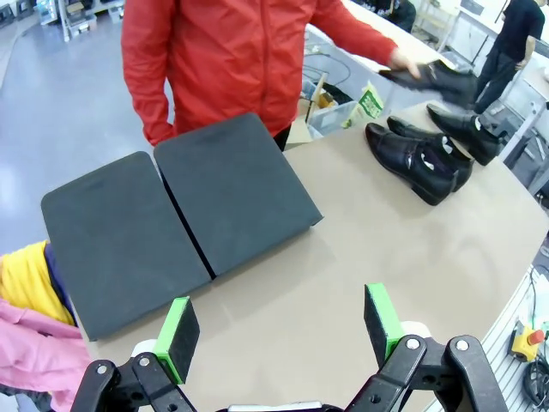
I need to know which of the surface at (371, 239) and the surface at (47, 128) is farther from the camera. the surface at (47, 128)
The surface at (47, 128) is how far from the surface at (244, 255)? 92.0 in
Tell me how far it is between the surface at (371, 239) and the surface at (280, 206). 8.2 in
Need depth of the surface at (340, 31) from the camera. 25.9 in
